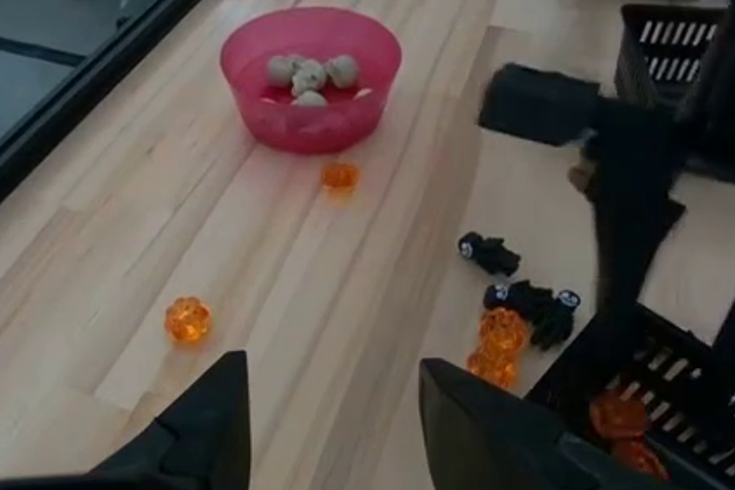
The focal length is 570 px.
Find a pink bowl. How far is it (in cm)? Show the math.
Position in the image: (320, 33)
Endpoints: (228, 80), (391, 80)
Apparent size = 391 - 228 = 163 px
Real size ≈ 10.9 cm
Depth = focal length × real size / apparent size = 570 × 10.9 / 163 = 38.1 cm
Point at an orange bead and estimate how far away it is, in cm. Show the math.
Position in the image: (190, 313)
Endpoints: (187, 297), (187, 343)
Apparent size = 343 - 297 = 46 px
Real size ≈ 2.3 cm
Depth = focal length × real size / apparent size = 570 × 2.3 / 46 = 28.5 cm
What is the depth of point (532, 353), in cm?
28.1
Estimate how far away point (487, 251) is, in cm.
30.7
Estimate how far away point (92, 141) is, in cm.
38.8
